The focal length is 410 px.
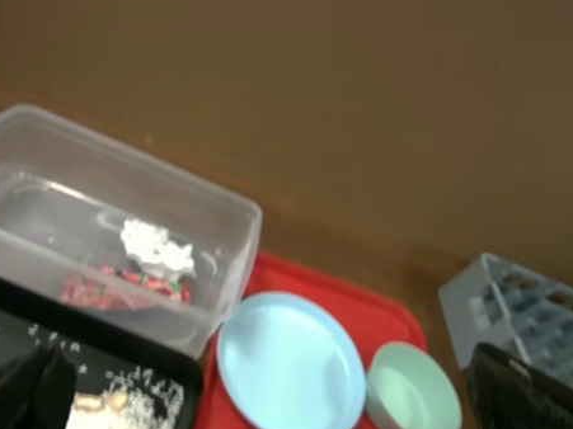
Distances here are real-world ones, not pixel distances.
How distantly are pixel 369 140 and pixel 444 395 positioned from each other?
36.8cm

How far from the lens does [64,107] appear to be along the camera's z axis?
0.652 m

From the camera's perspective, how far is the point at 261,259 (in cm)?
58.1

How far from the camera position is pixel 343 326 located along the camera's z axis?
22.30 inches

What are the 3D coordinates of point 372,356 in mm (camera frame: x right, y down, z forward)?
(115, 189, 551)

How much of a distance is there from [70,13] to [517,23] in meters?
0.594

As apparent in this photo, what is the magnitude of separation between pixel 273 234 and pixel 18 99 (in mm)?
451

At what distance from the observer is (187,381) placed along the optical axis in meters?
0.409

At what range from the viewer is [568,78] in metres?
0.564

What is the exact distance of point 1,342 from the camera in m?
0.371

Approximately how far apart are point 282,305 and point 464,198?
367 millimetres

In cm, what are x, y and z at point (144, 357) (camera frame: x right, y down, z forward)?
(-14.2, 14.3, 40.3)

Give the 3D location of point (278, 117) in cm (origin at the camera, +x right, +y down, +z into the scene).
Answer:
(-1.2, -14.8, 63.1)

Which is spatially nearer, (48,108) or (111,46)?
(111,46)

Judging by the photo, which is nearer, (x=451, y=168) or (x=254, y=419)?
(x=254, y=419)

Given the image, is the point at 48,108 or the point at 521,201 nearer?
the point at 48,108

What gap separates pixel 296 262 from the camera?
2.048 ft

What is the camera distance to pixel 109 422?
36.1 cm

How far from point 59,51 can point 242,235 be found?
15.54 inches

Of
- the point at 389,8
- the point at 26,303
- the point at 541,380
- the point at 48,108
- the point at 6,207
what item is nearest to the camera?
the point at 541,380

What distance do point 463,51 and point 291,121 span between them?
0.251 metres

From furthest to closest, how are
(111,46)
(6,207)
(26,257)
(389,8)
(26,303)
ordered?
(111,46), (389,8), (6,207), (26,303), (26,257)

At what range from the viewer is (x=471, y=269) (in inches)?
26.26
